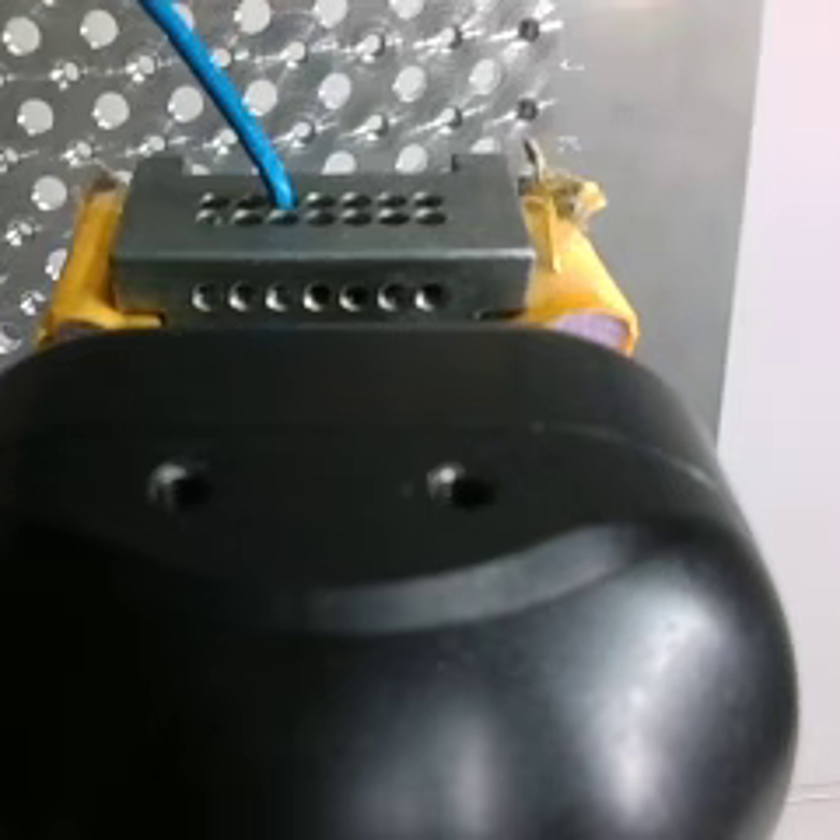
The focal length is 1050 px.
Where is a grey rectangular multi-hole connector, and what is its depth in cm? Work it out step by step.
Pixel: (400, 246)
Endpoints: (120, 242), (526, 237)
Apparent size = √((526 - 120)² + (242 - 237)²) = 406 px
True size ≈ 4.7 cm
Depth = focal length · true size / apparent size = 1050 · 4.7 / 406 = 12.2 cm
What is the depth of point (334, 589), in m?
0.067
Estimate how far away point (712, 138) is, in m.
0.290
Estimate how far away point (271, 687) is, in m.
0.065
